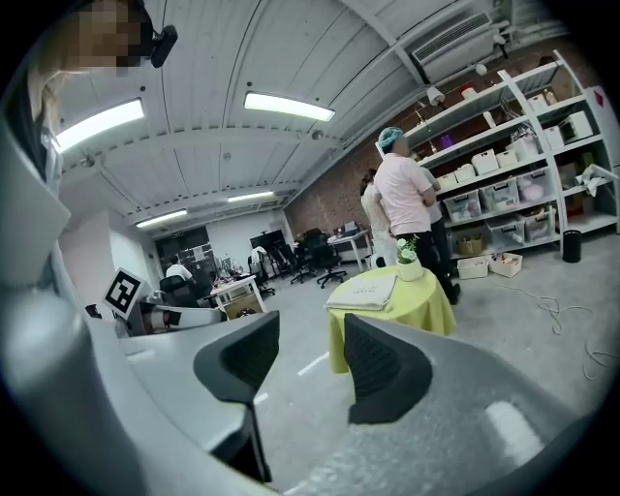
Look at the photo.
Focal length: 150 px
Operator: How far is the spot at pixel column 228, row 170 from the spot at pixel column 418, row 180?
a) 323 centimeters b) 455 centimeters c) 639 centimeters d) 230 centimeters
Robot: a) 323 centimeters
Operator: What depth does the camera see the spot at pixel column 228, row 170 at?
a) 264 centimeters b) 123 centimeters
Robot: a) 264 centimeters
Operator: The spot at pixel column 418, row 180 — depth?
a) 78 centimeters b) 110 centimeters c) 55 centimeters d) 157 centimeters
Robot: a) 78 centimeters
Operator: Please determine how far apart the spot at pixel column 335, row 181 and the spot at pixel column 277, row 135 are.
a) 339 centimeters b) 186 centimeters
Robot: b) 186 centimeters
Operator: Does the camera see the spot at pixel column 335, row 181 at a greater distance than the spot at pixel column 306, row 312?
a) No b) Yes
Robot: b) Yes
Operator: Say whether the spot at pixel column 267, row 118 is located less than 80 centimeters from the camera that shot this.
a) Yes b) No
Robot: b) No
